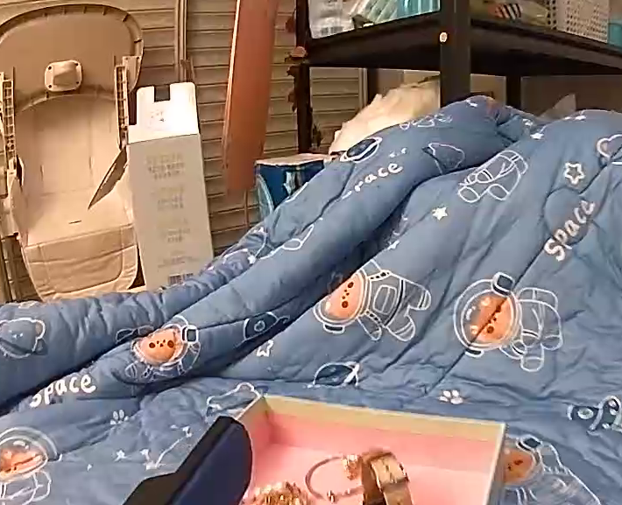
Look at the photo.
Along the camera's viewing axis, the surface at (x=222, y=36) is 1.727 m out.
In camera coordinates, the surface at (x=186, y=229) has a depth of 0.807 m.
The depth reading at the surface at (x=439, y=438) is 0.375 m.
